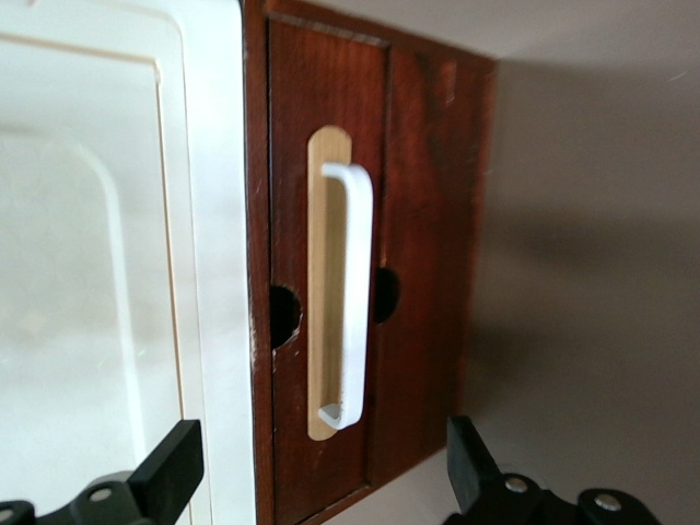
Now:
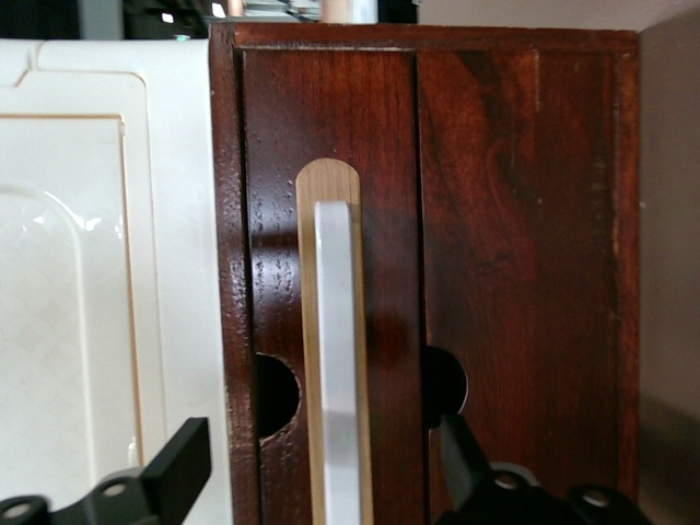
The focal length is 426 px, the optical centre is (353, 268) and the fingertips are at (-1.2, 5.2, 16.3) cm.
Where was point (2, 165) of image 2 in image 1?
[13, 100]
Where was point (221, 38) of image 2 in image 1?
[255, 3]
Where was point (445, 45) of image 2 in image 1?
[407, 46]
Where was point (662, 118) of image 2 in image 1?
[505, 121]
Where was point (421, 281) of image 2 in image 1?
[380, 222]
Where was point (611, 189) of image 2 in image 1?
[476, 162]
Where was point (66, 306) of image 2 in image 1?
[98, 258]
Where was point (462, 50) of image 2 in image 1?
[416, 52]
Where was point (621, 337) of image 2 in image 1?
[472, 254]
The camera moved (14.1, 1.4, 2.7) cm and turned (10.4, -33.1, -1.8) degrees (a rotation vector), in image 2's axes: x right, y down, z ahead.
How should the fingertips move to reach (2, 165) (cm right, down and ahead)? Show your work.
Match in image 1: (13, 100)
Lens distortion: small
Corrected for the turn = (13, 100) rotated by (-10.4, 33.1, 1.8) degrees = (322, 206)
Parallax in x = 322 - 2 = 320 px
Pixels from centre = 322 - 353 = -31 px
Depth = (focal length · move right - pixels from centre · move ahead) / parallax = (426 · 14.1 - (-31) · 2.7) / 320 = (6006.6 - (-83.7)) / 320 = 6090.3 / 320 = 19.0 cm
Right of the camera = (x - centre x) · depth / focal length = (2 - 353) · 19.0 / 426 = -15.7 cm
Down from the camera = (y - centre y) · depth / focal length = (165 - 268) · 19.0 / 426 = -4.6 cm
Offset = (right, down, depth) - fingertips = (-15.7, -4.6, 19.0) - (-1.2, 5.2, 16.3) = (-14.5, -9.8, 2.7) cm
If I closed now, would that point be between the fingertips? no
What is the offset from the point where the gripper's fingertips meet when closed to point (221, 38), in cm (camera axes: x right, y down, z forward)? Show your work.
Match in image 1: (255, 3)
Lens distortion: small
Corrected for the turn = (255, 3) rotated by (-10.4, 33.1, 1.8) degrees = (515, 94)
Parallax in x = 515 - 221 = 294 px
Pixels from centre = 515 - 353 = 162 px
Depth = (focal length · move right - pixels from centre · move ahead) / parallax = (426 · 14.1 - 162 · 2.7) / 294 = (6006.6 - 437.4) / 294 = 5569.2 / 294 = 18.9 cm
Right of the camera = (x - centre x) · depth / focal length = (221 - 353) · 18.9 / 426 = -5.9 cm
Down from the camera = (y - centre y) · depth / focal length = (38 - 268) · 18.9 / 426 = -10.2 cm
Offset = (right, down, depth) - fingertips = (-5.9, -10.2, 18.9) - (-1.2, 5.2, 16.3) = (-4.7, -15.4, 2.6) cm
If I closed now, would that point be between the fingertips? no
